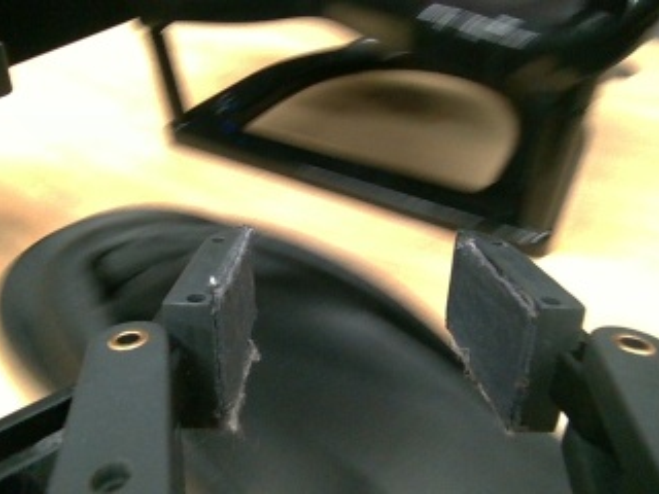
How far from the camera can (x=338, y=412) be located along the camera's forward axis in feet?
0.553

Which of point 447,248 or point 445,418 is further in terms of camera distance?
point 447,248

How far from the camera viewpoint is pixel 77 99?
0.396m

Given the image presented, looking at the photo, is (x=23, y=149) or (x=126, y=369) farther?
(x=23, y=149)

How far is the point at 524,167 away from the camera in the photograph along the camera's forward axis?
0.260 m

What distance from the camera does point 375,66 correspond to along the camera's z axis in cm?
40.6

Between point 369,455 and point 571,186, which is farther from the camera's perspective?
point 571,186

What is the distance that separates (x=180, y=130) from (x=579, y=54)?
0.830 feet

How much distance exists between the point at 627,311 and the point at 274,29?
0.461 meters

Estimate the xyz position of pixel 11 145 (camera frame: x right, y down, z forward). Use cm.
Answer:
(-24.8, -8.0, 34.0)

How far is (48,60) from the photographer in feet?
1.566

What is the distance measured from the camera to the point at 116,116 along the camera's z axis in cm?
36.6

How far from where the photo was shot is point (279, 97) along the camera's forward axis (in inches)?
14.60

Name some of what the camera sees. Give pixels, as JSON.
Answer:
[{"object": "sandal", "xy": [106, 272]}]

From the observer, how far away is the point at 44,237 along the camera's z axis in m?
0.244

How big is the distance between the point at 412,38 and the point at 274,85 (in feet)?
0.702

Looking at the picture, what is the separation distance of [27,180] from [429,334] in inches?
11.22

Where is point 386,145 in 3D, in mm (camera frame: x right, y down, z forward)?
(39, -70, 310)
